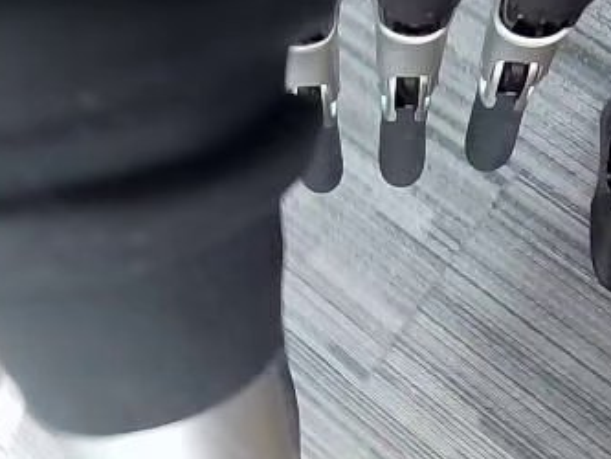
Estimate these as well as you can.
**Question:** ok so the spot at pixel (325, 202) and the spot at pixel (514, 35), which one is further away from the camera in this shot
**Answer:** the spot at pixel (325, 202)

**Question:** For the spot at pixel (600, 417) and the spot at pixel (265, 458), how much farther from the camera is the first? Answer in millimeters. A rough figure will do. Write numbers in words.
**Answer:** four hundred eighty-three millimetres

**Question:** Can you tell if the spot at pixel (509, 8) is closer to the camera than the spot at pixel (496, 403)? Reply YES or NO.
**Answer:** YES

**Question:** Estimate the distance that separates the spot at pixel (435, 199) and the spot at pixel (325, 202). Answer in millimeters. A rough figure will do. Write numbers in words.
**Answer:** one hundred thirty millimetres

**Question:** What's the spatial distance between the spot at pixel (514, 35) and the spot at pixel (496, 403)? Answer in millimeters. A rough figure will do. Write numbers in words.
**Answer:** five hundred forty-five millimetres

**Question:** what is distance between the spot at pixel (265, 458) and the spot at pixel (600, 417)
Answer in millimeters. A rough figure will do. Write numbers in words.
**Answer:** six hundred millimetres

